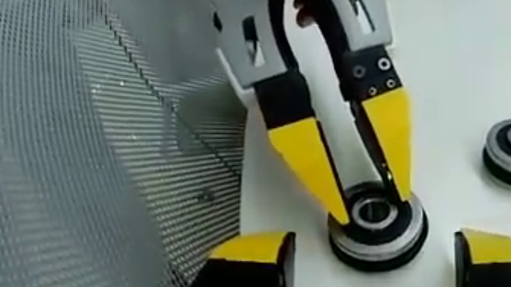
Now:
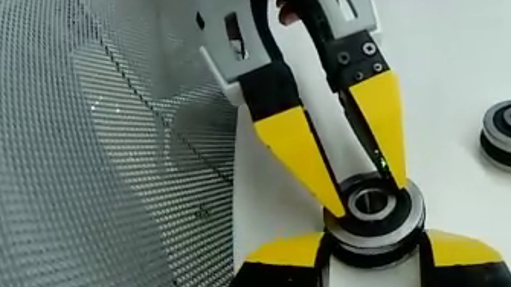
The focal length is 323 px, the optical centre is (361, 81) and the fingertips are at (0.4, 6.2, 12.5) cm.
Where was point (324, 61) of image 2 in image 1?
[338, 70]
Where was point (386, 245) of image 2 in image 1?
[385, 253]
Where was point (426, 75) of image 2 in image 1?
[435, 85]
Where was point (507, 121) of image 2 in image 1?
[510, 140]
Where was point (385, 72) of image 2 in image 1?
[397, 89]
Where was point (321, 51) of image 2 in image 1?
[336, 60]
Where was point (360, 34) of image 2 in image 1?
[376, 48]
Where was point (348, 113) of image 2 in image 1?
[358, 123]
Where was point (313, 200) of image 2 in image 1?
[319, 206]
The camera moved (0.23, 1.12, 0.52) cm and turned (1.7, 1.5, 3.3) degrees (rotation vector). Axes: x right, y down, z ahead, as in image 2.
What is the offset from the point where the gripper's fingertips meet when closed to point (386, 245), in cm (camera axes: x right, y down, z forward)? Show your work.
Same point in image 1: (385, 253)
Lens distortion: too large to triangulate
Estimated depth ~ 10.7 cm
Right of the camera ~ 0.9 cm
Down from the camera ~ 6.0 cm
Offset = (right, down, depth) - fingertips = (0.9, 6.0, 10.7) - (0.4, 6.2, 12.5) = (0.5, -0.2, -1.8) cm
Would closing now pinch that exact spot? yes
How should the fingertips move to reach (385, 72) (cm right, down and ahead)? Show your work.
Same point in image 1: (397, 89)
Lens distortion: small
Without the rotation = (397, 89) rotated by (-1.7, -1.5, -3.3) degrees = (389, 97)
Shift in y = 97 - 72 = 25 px
Pixels from centre = 97 - 81 = 16 px
Depth = (focal length * move down - pixels from centre * move ahead) / shift = (323 * 1.12 - 16 * 0.52) / 25 = (361.76 - 8.32) / 25 = 353.44 / 25 = 14.1 cm
Right of the camera = (x - centre x) * depth / focal length = (385 - 361) * 14.1 / 323 = 1.0 cm
Down from the camera = (y - centre y) * depth / focal length = (72 - 81) * 14.1 / 323 = -0.4 cm
Offset = (right, down, depth) - fingertips = (1.0, -0.4, 14.1) - (0.4, 6.2, 12.5) = (0.6, -6.6, 1.6) cm
Would closing now pinch that exact spot? no
